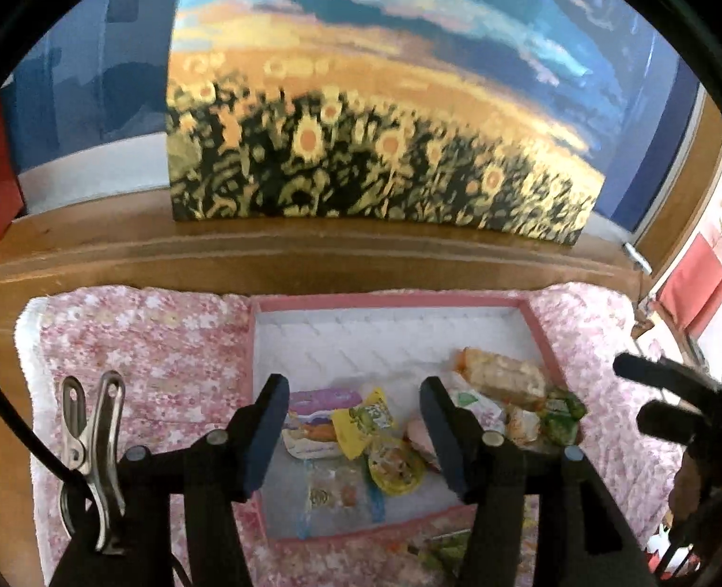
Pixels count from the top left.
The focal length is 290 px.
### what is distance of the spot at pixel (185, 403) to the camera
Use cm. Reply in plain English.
The spot at pixel (185, 403) appears at a camera distance of 17 centimetres.

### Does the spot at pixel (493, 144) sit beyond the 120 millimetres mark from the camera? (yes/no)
Yes.

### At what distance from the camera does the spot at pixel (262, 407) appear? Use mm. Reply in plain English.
In camera coordinates, the spot at pixel (262, 407) has a depth of 88 millimetres.

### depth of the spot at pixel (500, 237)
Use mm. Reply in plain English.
The estimated depth of the spot at pixel (500, 237) from the camera is 285 millimetres.

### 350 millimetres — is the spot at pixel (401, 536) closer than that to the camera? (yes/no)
Yes.

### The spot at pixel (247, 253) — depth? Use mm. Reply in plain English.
Looking through the camera, the spot at pixel (247, 253) is about 199 millimetres away.

